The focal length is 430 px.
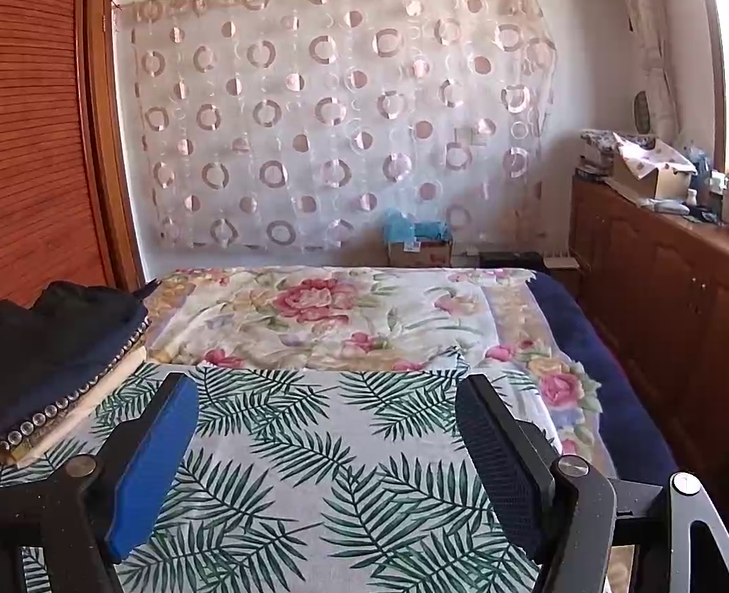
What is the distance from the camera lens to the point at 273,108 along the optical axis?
1961mm

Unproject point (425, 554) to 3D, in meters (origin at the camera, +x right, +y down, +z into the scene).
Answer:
(0.052, 0.205, 0.299)

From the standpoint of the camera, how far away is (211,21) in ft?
5.783

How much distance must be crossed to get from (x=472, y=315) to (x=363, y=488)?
939mm

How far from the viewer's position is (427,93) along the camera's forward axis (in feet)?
6.243

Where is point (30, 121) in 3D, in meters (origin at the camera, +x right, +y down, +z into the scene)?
(-0.909, -0.470, 0.855)

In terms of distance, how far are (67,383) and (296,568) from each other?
1.072 ft

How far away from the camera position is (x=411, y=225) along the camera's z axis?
2.102 m

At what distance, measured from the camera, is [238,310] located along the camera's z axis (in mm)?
1335

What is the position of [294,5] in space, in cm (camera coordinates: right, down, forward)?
(-31.1, -140.1, 174.2)

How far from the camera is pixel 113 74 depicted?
181.8cm

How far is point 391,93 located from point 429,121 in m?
0.224

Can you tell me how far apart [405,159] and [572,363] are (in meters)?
1.401

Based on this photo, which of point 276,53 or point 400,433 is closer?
point 400,433

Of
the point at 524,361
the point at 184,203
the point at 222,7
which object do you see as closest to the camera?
the point at 524,361

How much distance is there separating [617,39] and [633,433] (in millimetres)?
2035

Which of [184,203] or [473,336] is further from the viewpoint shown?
[184,203]

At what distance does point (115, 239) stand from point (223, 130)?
95.1 cm

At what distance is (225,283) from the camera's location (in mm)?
1491

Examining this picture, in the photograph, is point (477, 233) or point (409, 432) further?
point (477, 233)

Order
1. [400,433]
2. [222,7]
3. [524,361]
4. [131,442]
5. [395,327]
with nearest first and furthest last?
[131,442], [400,433], [524,361], [395,327], [222,7]

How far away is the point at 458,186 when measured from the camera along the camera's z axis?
6.779 ft

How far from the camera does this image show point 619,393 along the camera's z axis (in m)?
0.827
